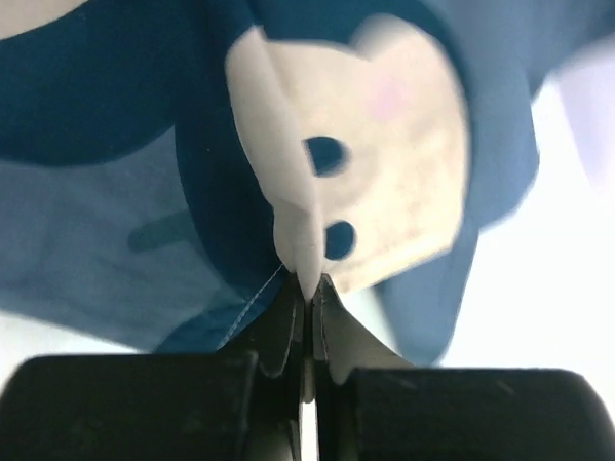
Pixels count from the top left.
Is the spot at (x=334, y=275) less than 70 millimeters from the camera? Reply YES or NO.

NO

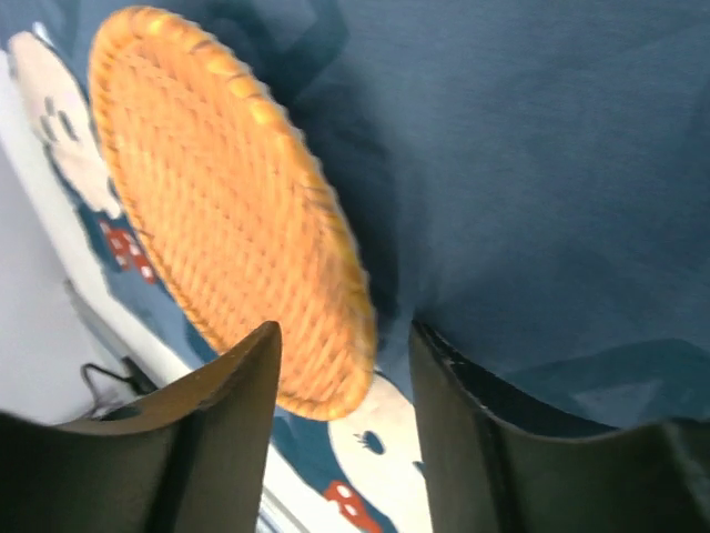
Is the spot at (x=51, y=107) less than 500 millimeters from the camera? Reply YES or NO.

YES

